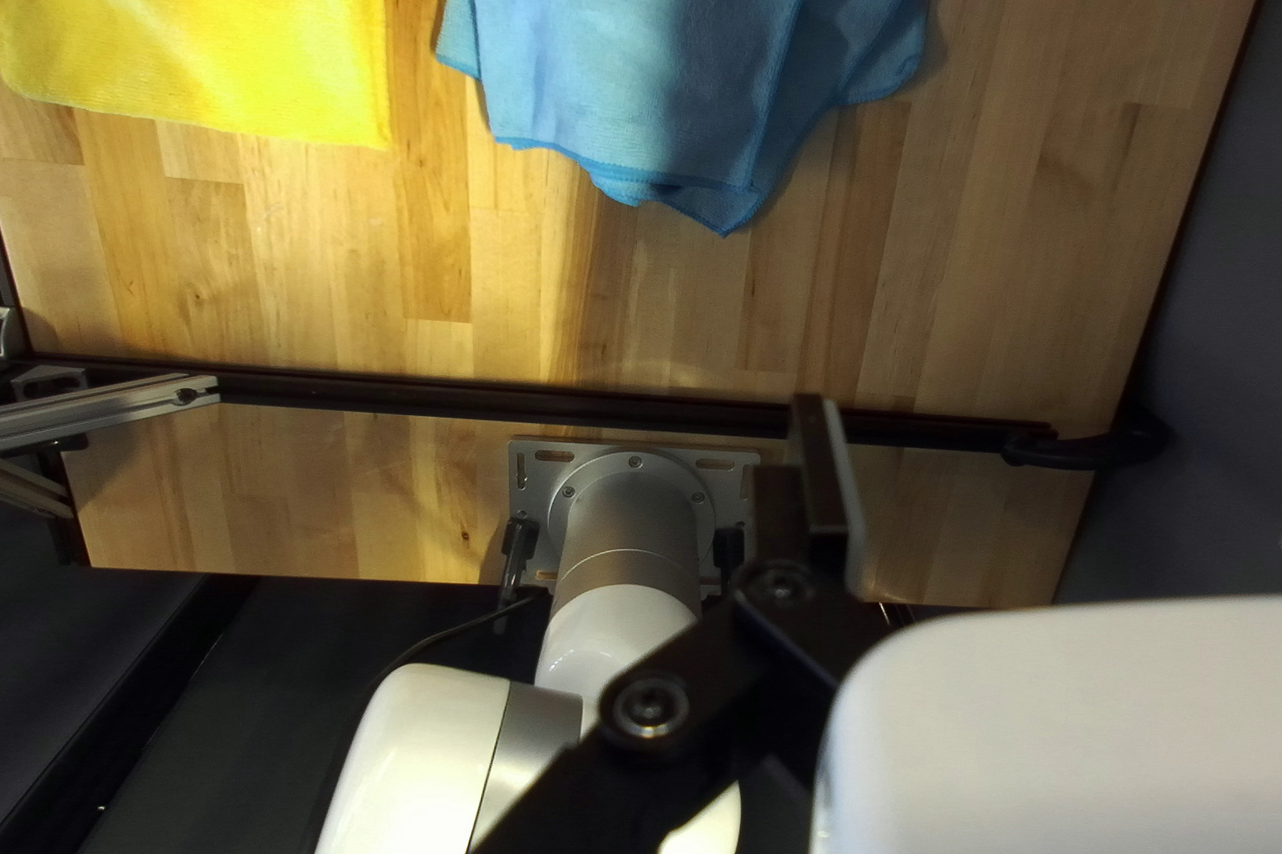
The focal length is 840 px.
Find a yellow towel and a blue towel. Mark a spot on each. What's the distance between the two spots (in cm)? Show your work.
Yellow towel: pixel (248, 66), depth: about 48.9 cm
Blue towel: pixel (675, 93), depth: about 49.2 cm
Gap in the image plane: about 25.0 cm
Depth gap = 49.2 - 48.9 = 0.3 cm
Total distance = sqrt(gap in the image plane^2 + depth gap^2) = sqrt(25.0^2 + 0.3^2) = 25.0 cm
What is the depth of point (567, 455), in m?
0.611
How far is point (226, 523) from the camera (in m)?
0.619
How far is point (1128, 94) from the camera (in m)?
0.537
